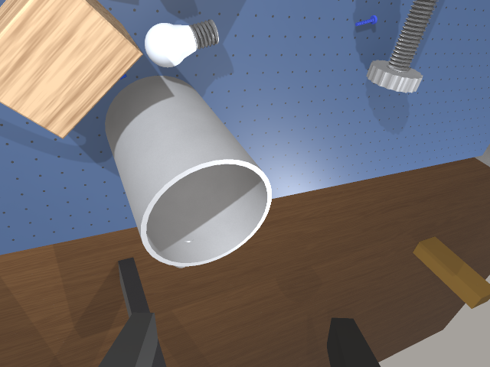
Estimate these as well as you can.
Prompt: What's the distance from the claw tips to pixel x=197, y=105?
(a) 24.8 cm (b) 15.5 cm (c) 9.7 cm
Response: (b)

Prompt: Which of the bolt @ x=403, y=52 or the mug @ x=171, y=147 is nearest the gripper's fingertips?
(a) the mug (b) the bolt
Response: (a)

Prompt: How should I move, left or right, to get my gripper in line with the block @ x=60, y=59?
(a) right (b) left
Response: (b)

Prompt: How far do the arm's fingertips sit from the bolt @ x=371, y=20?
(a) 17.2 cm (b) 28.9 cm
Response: (b)

